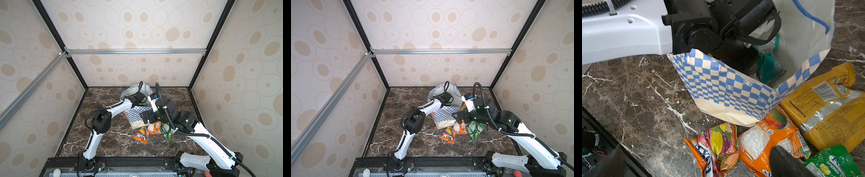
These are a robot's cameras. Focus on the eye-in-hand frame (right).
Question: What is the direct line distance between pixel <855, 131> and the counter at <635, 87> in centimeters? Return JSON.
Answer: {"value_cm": 58.9}

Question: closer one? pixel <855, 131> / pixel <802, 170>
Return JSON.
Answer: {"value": "pixel <802, 170>"}

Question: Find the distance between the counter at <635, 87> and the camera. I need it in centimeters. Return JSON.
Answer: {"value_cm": 48.4}

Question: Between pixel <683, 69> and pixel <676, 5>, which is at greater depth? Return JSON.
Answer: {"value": "pixel <683, 69>"}

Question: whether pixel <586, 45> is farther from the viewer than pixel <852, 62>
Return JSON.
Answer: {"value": false}

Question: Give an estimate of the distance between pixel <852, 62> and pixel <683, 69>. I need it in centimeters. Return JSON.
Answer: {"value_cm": 44.6}

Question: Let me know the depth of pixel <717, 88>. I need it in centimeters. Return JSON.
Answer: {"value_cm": 25.2}

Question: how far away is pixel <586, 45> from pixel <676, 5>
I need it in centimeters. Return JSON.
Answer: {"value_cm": 10.8}

